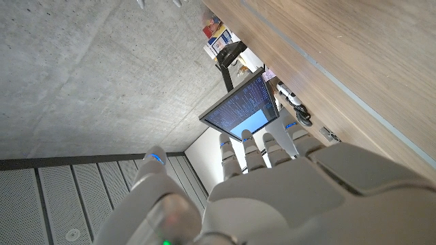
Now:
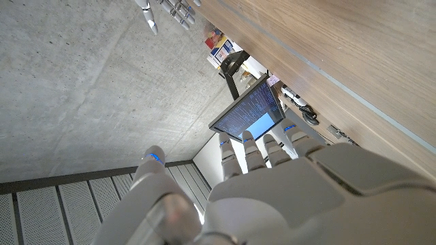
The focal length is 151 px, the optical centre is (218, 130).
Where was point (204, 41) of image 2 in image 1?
[202, 29]
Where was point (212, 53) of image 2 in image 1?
[210, 42]
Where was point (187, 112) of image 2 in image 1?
[181, 103]
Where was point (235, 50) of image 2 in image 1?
[233, 40]
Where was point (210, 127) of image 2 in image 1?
[201, 119]
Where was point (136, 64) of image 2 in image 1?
[127, 46]
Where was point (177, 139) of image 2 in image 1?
[169, 130]
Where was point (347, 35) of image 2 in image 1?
[350, 19]
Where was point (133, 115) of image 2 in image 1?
[123, 100]
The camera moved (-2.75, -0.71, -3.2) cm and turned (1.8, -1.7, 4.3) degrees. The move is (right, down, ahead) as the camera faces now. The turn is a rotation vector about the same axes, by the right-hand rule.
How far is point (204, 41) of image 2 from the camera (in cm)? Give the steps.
In image 1: (202, 29)
Lens distortion: small, but non-square pixels can throw off triangulation
Estimated depth ≈ 125.4 cm
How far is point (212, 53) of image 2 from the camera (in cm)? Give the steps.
In image 1: (210, 42)
Lens distortion: small, but non-square pixels can throw off triangulation
Estimated depth ≈ 114.9 cm
